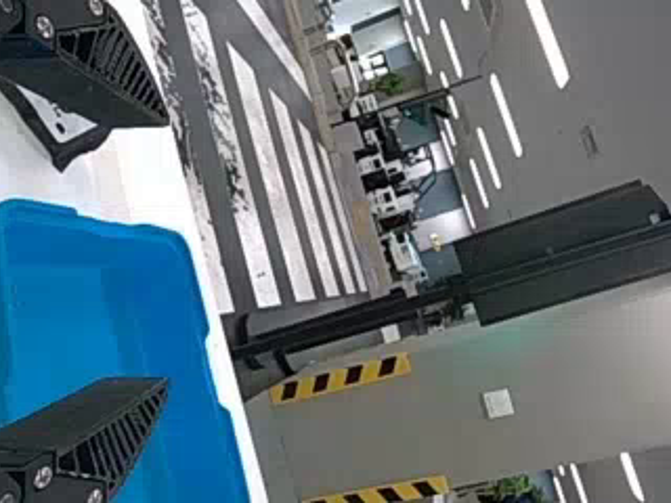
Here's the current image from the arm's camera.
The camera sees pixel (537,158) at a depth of 581 centimeters.
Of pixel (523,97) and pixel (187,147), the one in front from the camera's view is pixel (187,147).
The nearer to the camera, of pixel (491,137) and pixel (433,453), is pixel (433,453).
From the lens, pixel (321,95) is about 708 centimeters away.
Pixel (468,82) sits 650 centimeters from the camera.
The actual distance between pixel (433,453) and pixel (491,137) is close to 528 centimeters.
